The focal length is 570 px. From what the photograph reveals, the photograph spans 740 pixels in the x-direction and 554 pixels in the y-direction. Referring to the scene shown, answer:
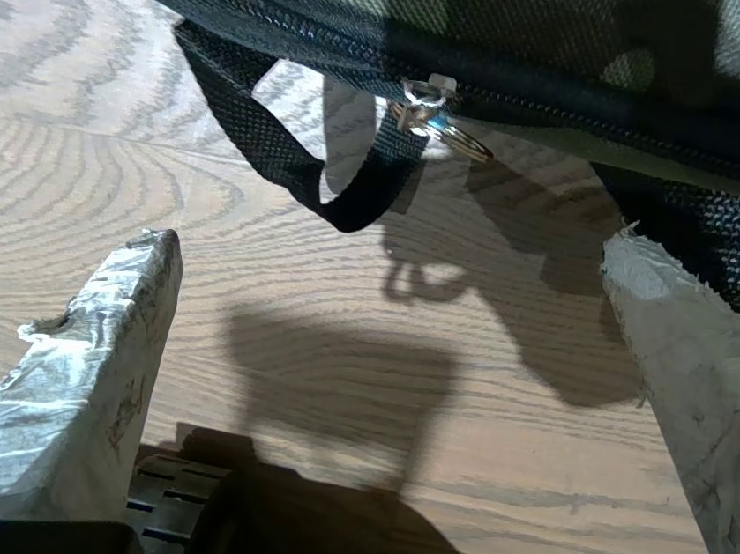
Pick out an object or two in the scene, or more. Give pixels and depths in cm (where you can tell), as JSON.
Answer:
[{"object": "black strap", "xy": [310, 174]}, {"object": "bag", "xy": [575, 18], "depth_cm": 11.0}]

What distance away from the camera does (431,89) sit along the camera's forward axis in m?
0.121

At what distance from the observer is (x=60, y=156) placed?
12.36 inches

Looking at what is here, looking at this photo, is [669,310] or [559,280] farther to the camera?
[559,280]

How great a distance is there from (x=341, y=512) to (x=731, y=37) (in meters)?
0.361

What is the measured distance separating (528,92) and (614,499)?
1.044ft

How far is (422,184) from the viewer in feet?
0.952

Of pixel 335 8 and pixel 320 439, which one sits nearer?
pixel 335 8

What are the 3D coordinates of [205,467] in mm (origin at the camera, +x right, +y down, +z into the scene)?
(-104, 120, 352)

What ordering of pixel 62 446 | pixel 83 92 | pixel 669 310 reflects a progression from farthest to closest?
1. pixel 83 92
2. pixel 669 310
3. pixel 62 446

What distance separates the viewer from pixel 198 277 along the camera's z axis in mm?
331

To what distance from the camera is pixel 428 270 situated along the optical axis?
0.309m

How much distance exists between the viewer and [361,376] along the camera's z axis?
0.342 m

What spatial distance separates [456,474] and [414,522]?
52 millimetres

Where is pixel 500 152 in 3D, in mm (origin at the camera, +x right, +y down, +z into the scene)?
(63, -60, 278)

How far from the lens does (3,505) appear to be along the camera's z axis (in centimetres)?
5.9

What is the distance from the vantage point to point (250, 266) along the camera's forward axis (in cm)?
32.3

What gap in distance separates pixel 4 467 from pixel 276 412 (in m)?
0.308
